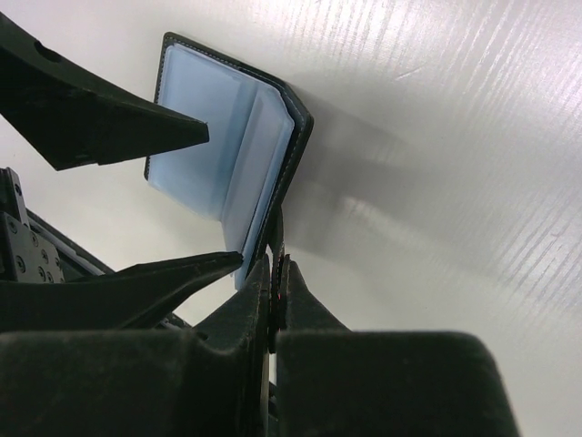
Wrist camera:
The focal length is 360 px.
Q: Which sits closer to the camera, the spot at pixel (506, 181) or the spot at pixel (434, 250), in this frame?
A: The spot at pixel (506, 181).
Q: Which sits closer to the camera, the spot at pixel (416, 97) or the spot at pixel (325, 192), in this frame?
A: The spot at pixel (416, 97).
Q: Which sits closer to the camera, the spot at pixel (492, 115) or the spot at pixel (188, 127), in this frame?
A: The spot at pixel (492, 115).
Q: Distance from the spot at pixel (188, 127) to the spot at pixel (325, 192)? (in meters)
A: 0.083 m.
